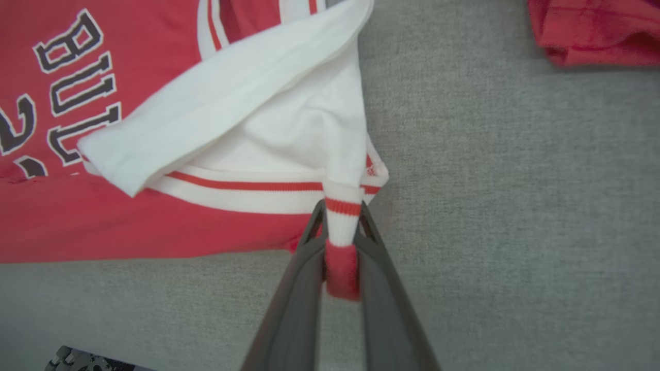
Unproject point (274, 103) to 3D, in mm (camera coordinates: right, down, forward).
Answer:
(-23, -33, 102)

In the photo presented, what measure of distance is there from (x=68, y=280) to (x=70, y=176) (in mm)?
74

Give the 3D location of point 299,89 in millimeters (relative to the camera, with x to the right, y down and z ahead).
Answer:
(-12, -38, 102)

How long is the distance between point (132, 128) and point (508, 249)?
0.167m

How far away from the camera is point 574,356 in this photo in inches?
3.89

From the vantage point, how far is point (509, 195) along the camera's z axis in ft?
0.337

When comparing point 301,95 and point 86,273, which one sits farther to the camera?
point 86,273

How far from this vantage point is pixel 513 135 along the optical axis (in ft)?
0.336

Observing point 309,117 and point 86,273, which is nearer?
point 309,117

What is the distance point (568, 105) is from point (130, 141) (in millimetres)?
182

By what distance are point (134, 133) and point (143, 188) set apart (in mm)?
27

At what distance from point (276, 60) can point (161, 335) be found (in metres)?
0.165

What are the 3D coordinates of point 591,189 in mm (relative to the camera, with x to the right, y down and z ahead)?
(103, 2, 97)

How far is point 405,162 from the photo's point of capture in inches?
4.36

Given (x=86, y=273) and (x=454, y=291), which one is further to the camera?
(x=86, y=273)

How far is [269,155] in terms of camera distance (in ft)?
0.349

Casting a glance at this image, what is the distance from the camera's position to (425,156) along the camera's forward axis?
109 millimetres

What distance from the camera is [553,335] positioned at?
100mm

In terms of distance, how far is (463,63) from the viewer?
10.6 centimetres

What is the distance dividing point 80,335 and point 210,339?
11.1cm

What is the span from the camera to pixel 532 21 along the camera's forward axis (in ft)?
0.315
